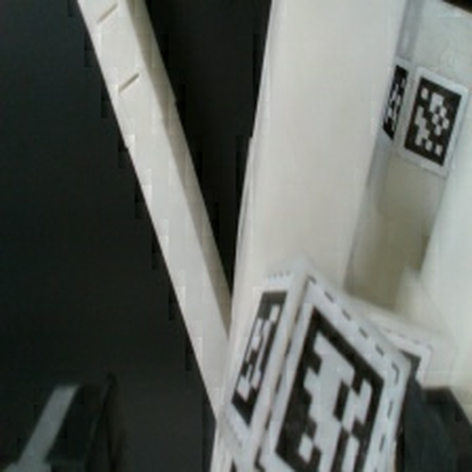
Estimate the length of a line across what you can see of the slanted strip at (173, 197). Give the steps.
Real size ≈ 3.0 cm
Edge pixels: (147, 206), (199, 189)
Apparent size = √((199 − 147)² + (206 − 189)²) = 55 px
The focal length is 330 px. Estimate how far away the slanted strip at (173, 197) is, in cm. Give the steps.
Distance = focal length × real size ÷ apparent size = 330 × 3.0 ÷ 55 = 18.0 cm
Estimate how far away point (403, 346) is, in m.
0.100
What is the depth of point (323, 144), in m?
0.093
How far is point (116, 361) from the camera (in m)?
0.222
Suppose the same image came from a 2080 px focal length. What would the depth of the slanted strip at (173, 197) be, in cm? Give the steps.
Distance = focal length × real size ÷ apparent size = 2080 × 3.0 ÷ 55 = 113.5 cm
